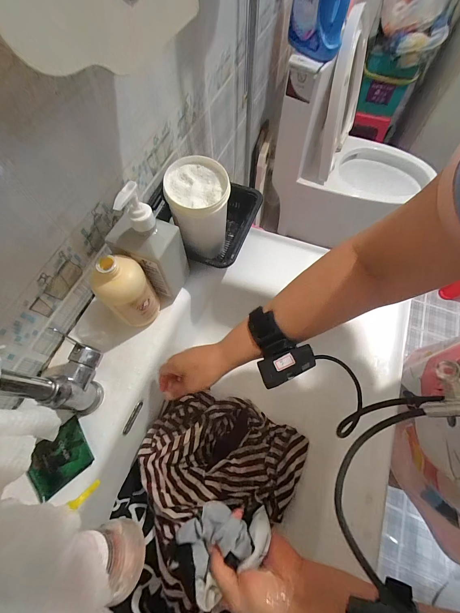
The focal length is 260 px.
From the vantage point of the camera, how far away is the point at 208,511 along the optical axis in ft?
0.970

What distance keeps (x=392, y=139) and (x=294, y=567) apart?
1.828 meters

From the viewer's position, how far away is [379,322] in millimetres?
422

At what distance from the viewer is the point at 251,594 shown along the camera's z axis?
0.822ft

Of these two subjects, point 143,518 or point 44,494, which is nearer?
point 44,494

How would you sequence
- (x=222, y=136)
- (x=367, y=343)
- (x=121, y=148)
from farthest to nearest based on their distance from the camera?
(x=222, y=136)
(x=367, y=343)
(x=121, y=148)

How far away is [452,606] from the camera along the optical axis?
0.826 meters

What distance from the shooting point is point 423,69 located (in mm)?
1154

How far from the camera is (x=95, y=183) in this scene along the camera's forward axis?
0.374 meters

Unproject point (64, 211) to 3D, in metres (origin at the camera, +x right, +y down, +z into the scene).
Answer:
(-0.208, -0.120, 0.333)

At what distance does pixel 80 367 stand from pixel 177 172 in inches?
11.98

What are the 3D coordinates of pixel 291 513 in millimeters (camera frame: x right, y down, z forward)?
(96, 320, 408)

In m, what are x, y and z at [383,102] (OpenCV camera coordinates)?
(0.741, -0.986, 1.278)

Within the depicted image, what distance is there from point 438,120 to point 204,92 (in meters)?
1.024

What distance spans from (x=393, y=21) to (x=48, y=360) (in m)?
1.626

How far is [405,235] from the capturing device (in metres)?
0.258

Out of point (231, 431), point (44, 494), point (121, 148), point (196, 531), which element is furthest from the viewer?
point (231, 431)

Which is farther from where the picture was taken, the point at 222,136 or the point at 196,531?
the point at 222,136

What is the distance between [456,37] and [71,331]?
5.650ft

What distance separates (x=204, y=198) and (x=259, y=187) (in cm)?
82.1

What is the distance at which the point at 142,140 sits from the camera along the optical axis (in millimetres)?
423

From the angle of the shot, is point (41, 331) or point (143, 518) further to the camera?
point (143, 518)

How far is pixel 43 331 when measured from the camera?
0.364 meters
